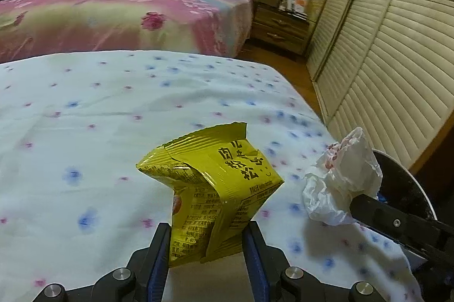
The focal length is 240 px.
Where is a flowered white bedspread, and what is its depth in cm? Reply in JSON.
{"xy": [49, 174], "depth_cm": 15.3}
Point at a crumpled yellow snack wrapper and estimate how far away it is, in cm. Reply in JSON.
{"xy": [215, 189], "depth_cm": 9.5}
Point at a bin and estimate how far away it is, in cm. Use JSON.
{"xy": [402, 185], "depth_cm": 32.0}
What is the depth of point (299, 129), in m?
0.26
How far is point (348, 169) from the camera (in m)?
0.14
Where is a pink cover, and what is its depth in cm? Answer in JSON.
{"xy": [96, 15], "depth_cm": 51.7}
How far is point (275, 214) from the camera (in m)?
0.17
